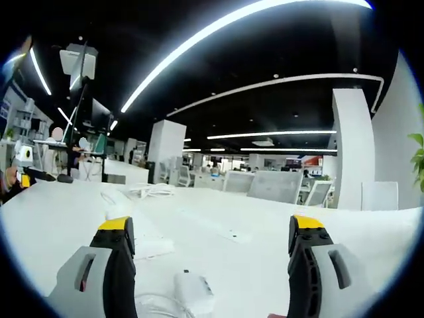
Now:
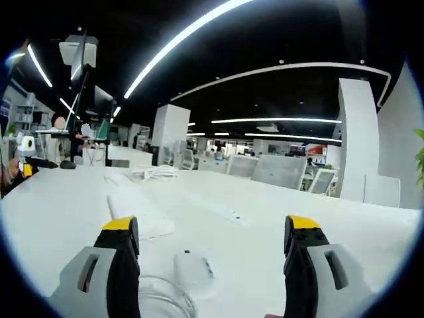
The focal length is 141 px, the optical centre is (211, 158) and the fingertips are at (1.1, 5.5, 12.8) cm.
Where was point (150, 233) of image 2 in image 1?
[149, 252]
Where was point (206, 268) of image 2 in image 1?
[205, 286]
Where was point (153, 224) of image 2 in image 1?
[152, 244]
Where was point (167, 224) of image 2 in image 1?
[166, 243]
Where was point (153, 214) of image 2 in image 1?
[151, 234]
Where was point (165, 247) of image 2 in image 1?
[165, 266]
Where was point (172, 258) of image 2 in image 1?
[172, 278]
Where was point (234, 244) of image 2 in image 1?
[232, 262]
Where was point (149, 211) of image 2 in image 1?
[147, 230]
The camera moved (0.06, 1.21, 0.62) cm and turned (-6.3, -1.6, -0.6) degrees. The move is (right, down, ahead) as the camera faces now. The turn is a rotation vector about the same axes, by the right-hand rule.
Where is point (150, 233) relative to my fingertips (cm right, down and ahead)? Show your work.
Same point in image 1: (149, 252)
Lens distortion: too large to triangulate
Depth ≈ 18.4 cm
Right of the camera ≈ -9.5 cm
Down from the camera ≈ 11.8 cm
From the fingertips = (right, down, depth) − fingertips = (-9.5, 11.8, 18.4) − (1.1, 5.5, 12.8) = (-10.6, 6.3, 5.6) cm
Would closing now pinch that exact spot? no
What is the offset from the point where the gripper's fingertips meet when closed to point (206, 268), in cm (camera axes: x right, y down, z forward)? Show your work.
Same point in image 1: (205, 286)
Lens distortion: too large to triangulate
Depth ≈ 10.6 cm
Right of the camera ≈ -0.5 cm
Down from the camera ≈ 10.7 cm
From the fingertips = (right, down, depth) − fingertips = (-0.5, 10.7, 10.6) − (1.1, 5.5, 12.8) = (-1.6, 5.2, -2.2) cm
Would closing now pinch that exact spot? no
